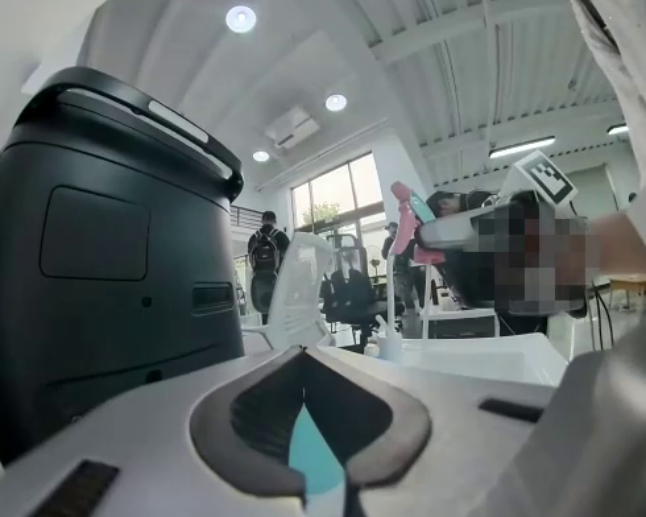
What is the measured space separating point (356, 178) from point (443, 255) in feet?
18.763

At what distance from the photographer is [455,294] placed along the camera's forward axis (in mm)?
211

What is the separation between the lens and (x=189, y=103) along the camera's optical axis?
11.103ft

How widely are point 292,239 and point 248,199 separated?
648.0 cm

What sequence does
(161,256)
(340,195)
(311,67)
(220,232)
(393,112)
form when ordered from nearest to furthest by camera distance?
(161,256) → (220,232) → (393,112) → (311,67) → (340,195)

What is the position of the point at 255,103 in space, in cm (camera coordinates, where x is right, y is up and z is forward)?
(-152.7, 370.4, 379.7)

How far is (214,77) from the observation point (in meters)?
2.910

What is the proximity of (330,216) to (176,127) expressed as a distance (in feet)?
18.525

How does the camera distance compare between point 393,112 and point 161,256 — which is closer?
point 161,256

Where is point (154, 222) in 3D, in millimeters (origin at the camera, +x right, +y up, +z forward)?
(-274, 59, 256)

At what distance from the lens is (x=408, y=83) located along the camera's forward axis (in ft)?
5.286

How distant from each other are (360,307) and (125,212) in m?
1.586

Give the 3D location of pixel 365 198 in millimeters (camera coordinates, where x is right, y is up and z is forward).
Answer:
(1163, 1595, 5186)

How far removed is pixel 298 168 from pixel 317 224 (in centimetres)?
186.9

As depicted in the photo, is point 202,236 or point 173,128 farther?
point 202,236

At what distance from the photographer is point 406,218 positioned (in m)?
0.175

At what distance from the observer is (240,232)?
19.659 ft

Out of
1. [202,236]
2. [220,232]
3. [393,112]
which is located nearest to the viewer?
[202,236]

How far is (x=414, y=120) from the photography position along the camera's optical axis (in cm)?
216.8

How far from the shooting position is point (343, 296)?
1.717 meters

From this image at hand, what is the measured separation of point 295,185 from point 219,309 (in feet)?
21.859

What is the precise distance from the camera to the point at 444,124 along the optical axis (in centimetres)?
222.4

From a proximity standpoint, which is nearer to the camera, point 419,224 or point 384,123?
point 419,224
